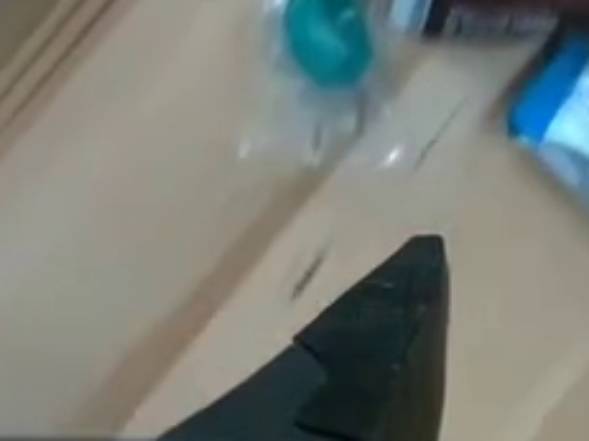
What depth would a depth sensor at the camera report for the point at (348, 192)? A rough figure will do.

8 inches

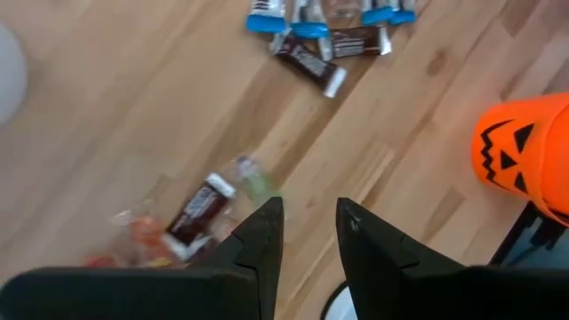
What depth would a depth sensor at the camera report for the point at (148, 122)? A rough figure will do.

10 inches

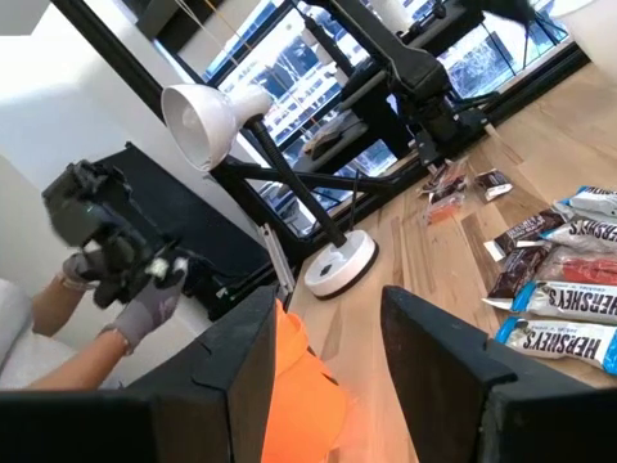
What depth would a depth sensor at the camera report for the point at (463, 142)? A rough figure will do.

28 inches

